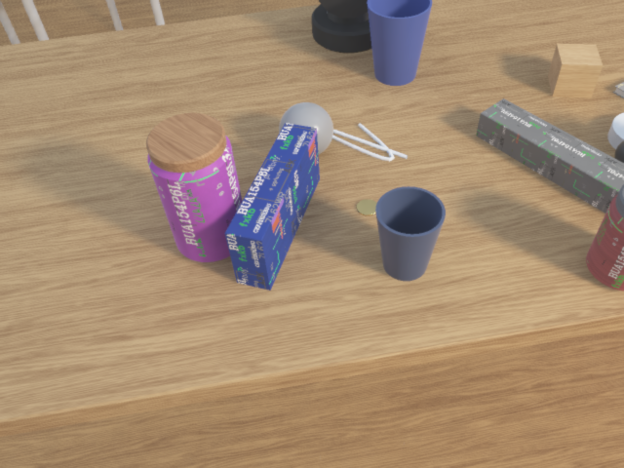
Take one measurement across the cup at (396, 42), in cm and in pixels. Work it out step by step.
Real size ≈ 6.8 cm
Edges: (371, 42), (422, 42)
Size in the image = 422 - 371 = 51 px
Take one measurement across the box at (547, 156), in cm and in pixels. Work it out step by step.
Real size ≈ 5.5 cm
Edges: (538, 172), (562, 131)
Size in the image = sqrt((562 - 538)^2 + (172 - 131)^2) = 48 px
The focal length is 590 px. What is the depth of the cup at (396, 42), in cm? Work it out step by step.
Distance = focal length * real size / size in the image = 590 * 6.8 / 51 = 78.7 cm
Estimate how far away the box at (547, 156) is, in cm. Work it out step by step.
Distance = focal length * real size / size in the image = 590 * 5.5 / 48 = 67.6 cm
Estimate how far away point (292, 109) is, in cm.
71.7
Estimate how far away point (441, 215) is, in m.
0.572
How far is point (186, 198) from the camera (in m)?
0.569
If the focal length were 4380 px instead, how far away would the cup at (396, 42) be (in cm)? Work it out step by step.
Distance = focal length * real size / size in the image = 4380 * 6.8 / 51 = 584.0 cm
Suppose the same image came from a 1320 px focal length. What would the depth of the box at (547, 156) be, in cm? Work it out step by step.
Distance = focal length * real size / size in the image = 1320 * 5.5 / 48 = 151.2 cm
